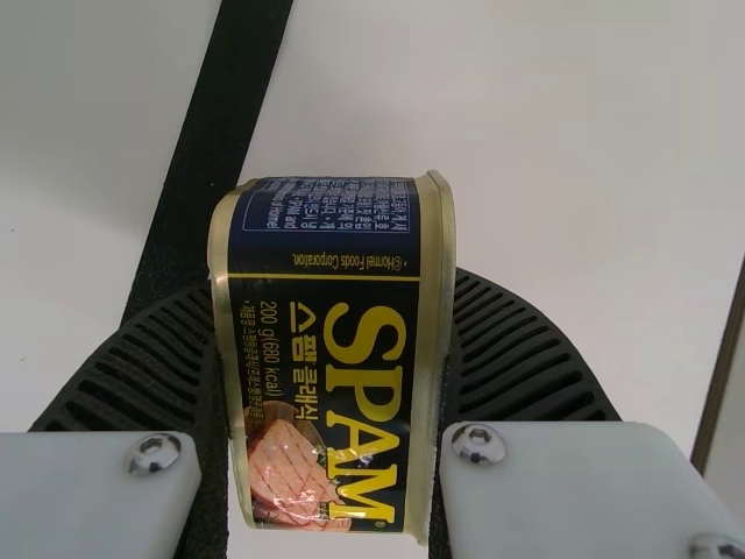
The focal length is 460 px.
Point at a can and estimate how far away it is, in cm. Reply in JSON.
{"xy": [332, 270], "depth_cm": 8.7}
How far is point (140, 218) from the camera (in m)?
0.162
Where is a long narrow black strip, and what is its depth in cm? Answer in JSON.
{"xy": [218, 127], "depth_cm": 16.8}
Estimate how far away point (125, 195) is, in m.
0.160
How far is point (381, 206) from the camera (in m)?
0.092
